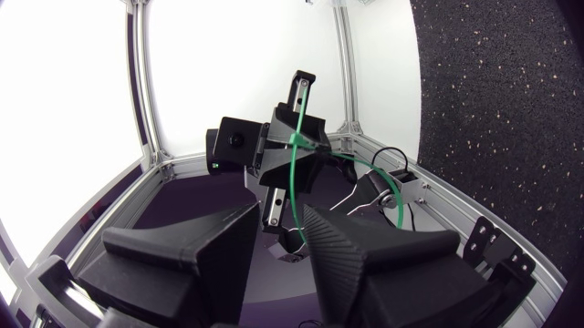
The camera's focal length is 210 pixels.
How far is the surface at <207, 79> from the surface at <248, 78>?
About 14.6 centimetres
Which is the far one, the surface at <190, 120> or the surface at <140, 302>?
The surface at <190, 120>
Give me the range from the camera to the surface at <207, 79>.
About 65.8 centimetres
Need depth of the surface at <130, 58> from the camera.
About 52.1 centimetres
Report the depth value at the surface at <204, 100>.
About 67.9 centimetres
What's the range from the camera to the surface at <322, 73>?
About 70.6 centimetres
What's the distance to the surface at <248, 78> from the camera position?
About 67.9 centimetres
